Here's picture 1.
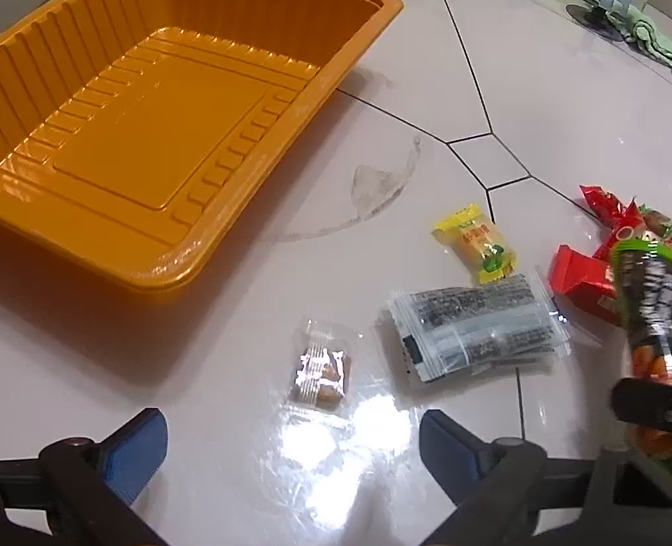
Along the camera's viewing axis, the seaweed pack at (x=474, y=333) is twenty-one centimetres out.
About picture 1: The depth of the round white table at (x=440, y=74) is thirty-seven centimetres.
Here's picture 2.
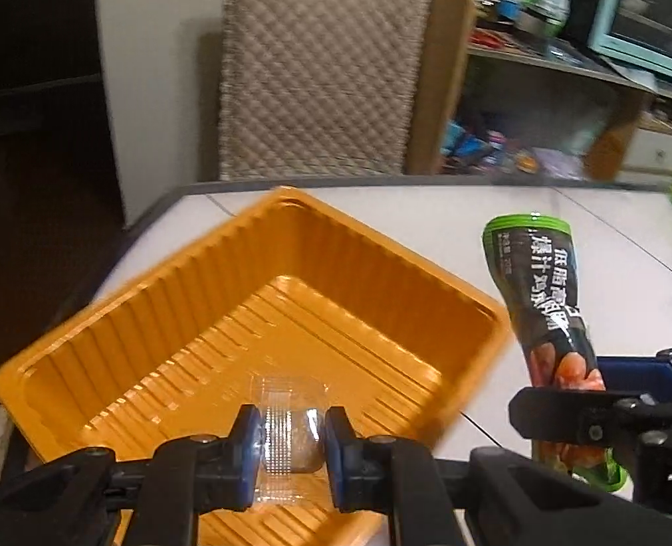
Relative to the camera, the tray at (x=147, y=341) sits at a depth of thirty-two centimetres.
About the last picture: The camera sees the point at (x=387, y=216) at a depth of fifty-one centimetres.
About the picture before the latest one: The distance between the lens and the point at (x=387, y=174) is twenty-nine centimetres.
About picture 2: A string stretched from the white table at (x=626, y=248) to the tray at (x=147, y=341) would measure fifty-four centimetres.
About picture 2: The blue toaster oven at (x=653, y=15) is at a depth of one hundred centimetres.
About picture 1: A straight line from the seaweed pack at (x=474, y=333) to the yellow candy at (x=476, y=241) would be seven centimetres long.
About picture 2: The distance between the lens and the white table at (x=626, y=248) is fifty-four centimetres.
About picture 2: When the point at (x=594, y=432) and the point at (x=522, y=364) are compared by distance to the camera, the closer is the point at (x=594, y=432).
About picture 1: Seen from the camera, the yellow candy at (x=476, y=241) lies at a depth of twenty-six centimetres.
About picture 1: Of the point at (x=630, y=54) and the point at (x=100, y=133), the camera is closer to the point at (x=100, y=133).
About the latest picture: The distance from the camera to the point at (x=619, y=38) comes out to one hundred one centimetres.
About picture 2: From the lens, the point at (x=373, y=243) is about thirty-six centimetres away.
